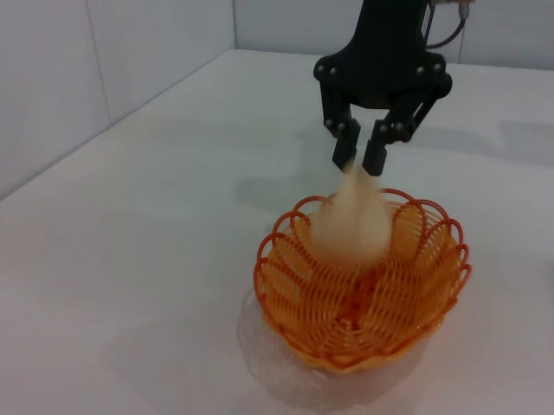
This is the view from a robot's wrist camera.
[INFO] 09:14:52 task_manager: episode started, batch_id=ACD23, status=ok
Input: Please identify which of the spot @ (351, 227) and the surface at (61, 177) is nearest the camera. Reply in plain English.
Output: It looks like the spot @ (351, 227) is nearer.
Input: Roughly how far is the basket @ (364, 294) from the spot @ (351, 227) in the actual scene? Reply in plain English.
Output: About 1.9 in apart.
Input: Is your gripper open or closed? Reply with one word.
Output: Closed
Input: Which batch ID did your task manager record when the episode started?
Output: Batch ID ACD23
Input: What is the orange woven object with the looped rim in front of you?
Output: It is a basket.
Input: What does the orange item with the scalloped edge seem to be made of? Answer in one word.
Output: Plastic
